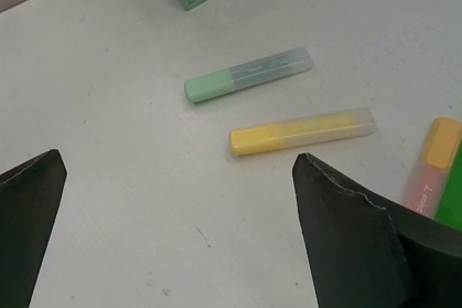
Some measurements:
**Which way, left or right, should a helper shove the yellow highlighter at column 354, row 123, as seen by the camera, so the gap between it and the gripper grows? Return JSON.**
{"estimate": "right"}

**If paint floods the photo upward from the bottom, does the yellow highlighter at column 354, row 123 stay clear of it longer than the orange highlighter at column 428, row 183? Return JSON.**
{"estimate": "yes"}

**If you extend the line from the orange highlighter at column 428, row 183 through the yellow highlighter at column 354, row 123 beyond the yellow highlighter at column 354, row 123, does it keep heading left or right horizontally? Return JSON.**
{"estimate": "left"}

